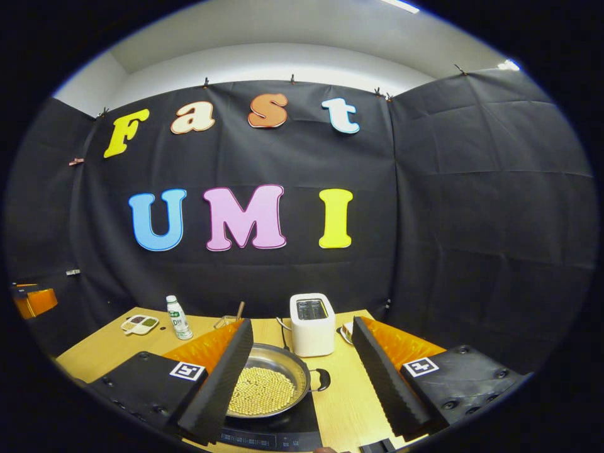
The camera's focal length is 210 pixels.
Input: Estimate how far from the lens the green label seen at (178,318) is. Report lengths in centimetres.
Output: 54.8
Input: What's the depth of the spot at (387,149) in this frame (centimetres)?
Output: 111.4
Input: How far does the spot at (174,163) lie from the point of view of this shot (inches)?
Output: 33.0
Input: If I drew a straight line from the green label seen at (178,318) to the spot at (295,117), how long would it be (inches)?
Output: 47.7
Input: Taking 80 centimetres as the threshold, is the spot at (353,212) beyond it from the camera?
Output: yes
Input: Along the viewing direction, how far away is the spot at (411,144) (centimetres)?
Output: 97.5
